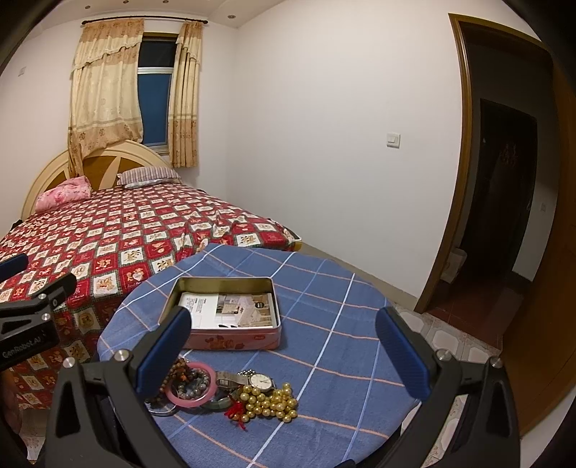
farther from camera (pixel column 360, row 286 vs pixel column 208, row 103): pixel column 208, row 103
nearer item, pixel column 275, row 192 vs pixel column 356, row 112: pixel column 356, row 112
additional distance pixel column 169, row 133 beyond pixel column 279, row 275 (metres): 1.40
depth reading for pixel column 188, row 153 (metres): 2.15
